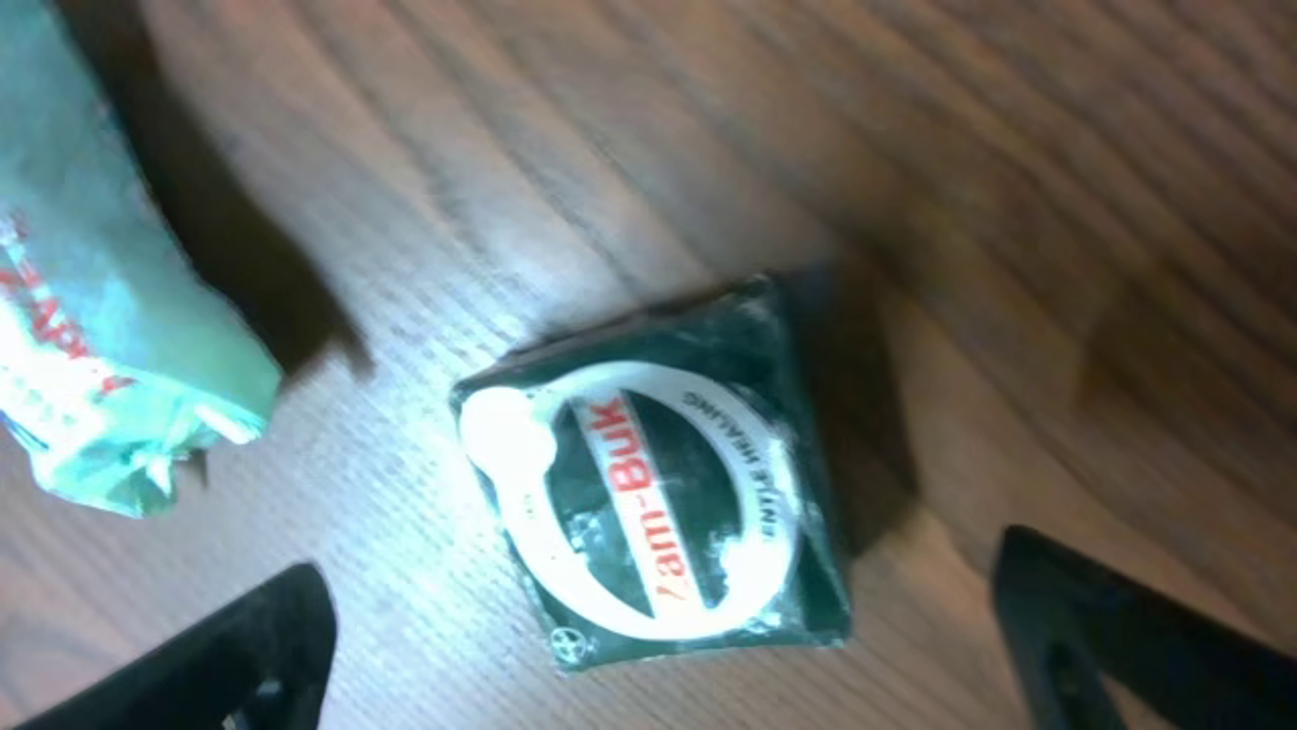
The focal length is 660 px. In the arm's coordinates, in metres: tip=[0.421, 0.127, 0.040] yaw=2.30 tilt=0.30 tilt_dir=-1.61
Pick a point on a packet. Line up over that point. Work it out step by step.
Packet: at (637, 434)
Spot straight below the gripper: (671, 529)
Error right in the image ≈ -0.007 m
Error up in the image ≈ 0.018 m
Image right, in the arm's axes = (cos(yaw), sin(yaw)) = (cos(2.30), sin(2.30)) = (-0.666, 0.746)
Image up, in the arm's axes = (-sin(yaw), cos(yaw)) = (-0.746, -0.666)
Move = error right * image right + error up * image up = -0.007 * (-0.666, 0.746) + 0.018 * (-0.746, -0.666) = (-0.009, -0.017) m
Goal = tip + move = (0.421, 0.127) + (-0.009, -0.017) = (0.412, 0.110) m
Distance to move = sqrt((-0.009)^2 + (-0.017)^2) = 0.019 m
Lined up before moving (within 0.02 m)? 0.019 < 0.02, so yes
